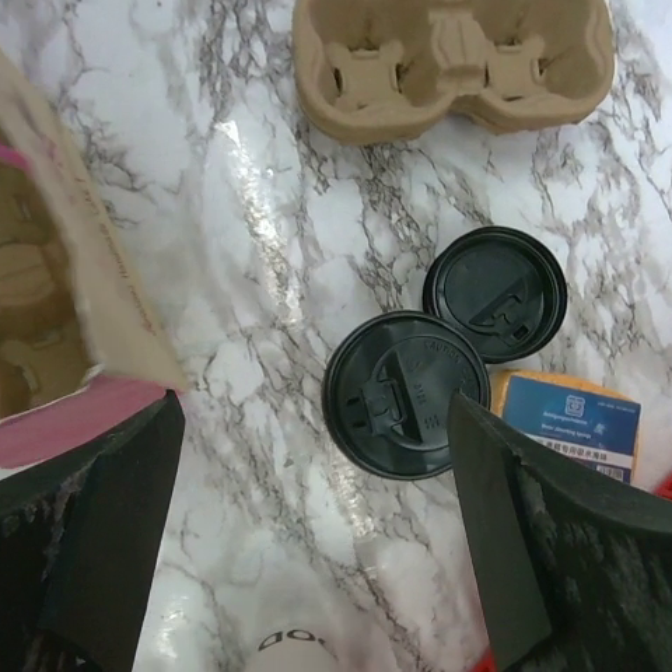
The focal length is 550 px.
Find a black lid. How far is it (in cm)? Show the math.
Position in the image: (395, 371)
Opposite edges: (357, 464), (445, 324)
Size in the image = sqrt((445 - 357)^2 + (464 - 324)^2) = 165 px
Actual size ≈ 8.6 cm
Distance from the camera = focal length * actual size / size in the image = 550 * 8.6 / 165 = 28.7 cm
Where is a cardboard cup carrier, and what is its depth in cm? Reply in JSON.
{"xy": [25, 343], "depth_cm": 35.5}
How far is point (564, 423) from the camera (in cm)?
38.0
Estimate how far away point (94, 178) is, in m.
0.389
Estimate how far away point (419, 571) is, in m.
0.397
